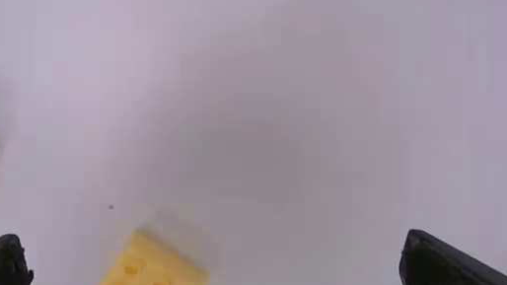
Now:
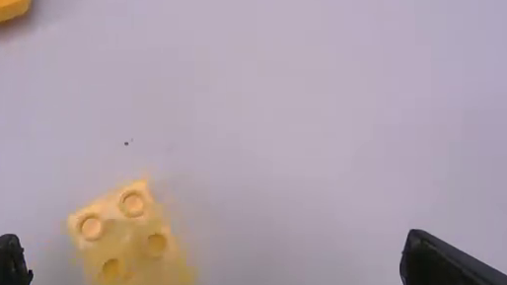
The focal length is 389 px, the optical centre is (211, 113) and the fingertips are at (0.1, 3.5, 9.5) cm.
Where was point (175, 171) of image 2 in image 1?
[154, 210]
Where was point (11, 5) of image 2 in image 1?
out of view
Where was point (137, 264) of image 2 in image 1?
out of view
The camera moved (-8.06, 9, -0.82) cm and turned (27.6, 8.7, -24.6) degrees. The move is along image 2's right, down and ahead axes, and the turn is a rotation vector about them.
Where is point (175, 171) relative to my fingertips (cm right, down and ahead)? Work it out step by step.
Match in image 1: (154, 210)
Lens distortion: small
With the camera's turn undone = (154, 210) rotated by (-27.6, -8.7, 24.6) degrees = (-29, 398)
Disparity in y = 398 - 171 = 227 px
Pixels from centre = 398 - 113 = 285 px
Depth = (focal length * move down - pixels from centre * move ahead) / disparity = (389 * 9 - 285 * (-0.82)) / 227 = (3501 - (-233.7)) / 227 = 3734.7 / 227 = 16.5 cm
Right of the camera = (x - centre x) * depth / focal length = (175 - 211) * 16.5 / 389 = -1.5 cm
Down from the camera = (y - centre y) * depth / focal length = (171 - 113) * 16.5 / 389 = 2.5 cm
From the fingertips = (right, down, depth) - fingertips = (-1.5, 2.5, 16.5) - (0.1, 3.5, 9.5) = (-1.6, -1.0, 7.0) cm
Is that point where the fingertips would close? no
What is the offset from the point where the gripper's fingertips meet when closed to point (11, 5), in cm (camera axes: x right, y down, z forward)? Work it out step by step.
Match in image 1: out of view, so can't triangulate
Depth by eye ~ 15.4 cm
Right of the camera = (x - centre x) * depth / focal length = (11 - 211) * 15.4 / 389 = -7.9 cm
Down from the camera = (y - centre y) * depth / focal length = (5 - 113) * 15.4 / 389 = -4.3 cm
From the fingertips = (right, down, depth) - fingertips = (-7.9, -4.3, 15.4) - (0.1, 3.5, 9.5) = (-8.0, -7.8, 5.9) cm
Is that point where the fingertips would close? no
